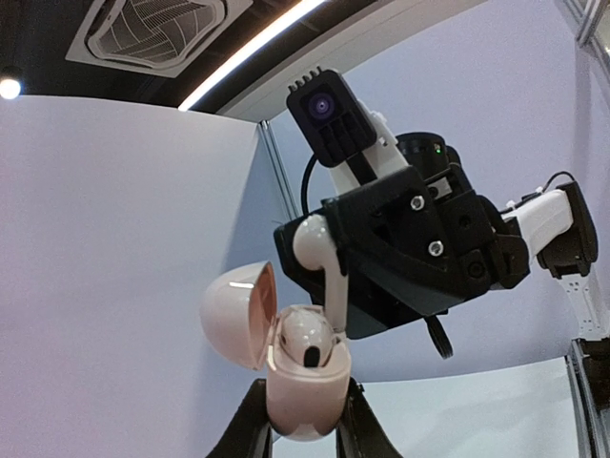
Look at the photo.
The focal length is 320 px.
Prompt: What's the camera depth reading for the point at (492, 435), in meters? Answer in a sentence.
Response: The scene depth at the point at (492, 435) is 0.463 metres.

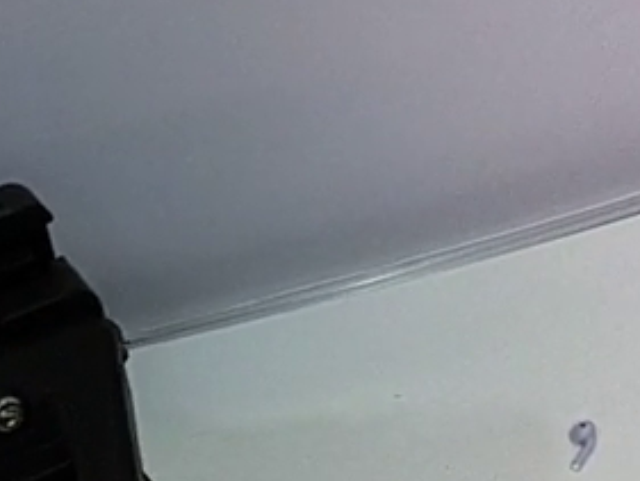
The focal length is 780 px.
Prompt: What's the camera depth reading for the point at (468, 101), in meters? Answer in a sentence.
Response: The scene depth at the point at (468, 101) is 0.587 metres.

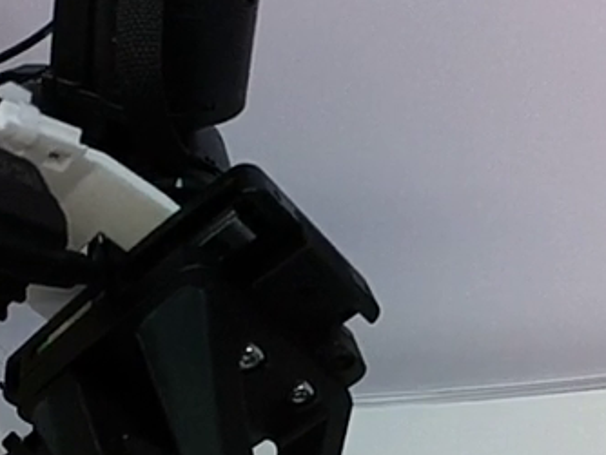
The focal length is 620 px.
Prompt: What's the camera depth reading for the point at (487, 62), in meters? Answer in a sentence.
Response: The scene depth at the point at (487, 62) is 0.522 metres.

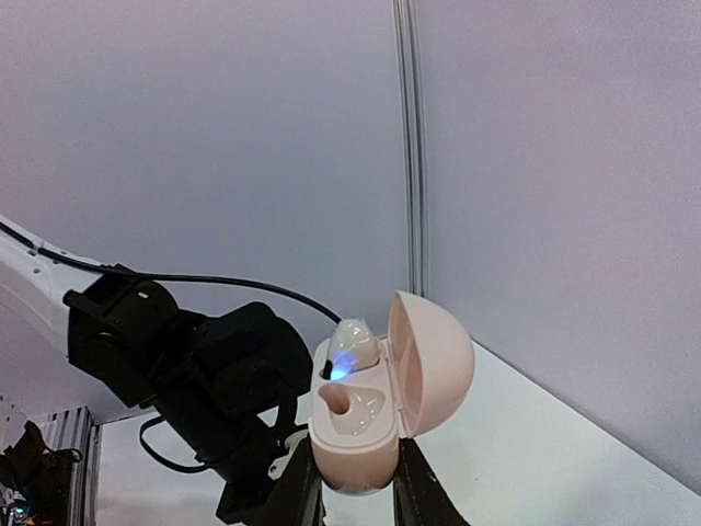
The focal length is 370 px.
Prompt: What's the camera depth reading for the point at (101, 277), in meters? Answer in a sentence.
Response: The scene depth at the point at (101, 277) is 0.233 metres.

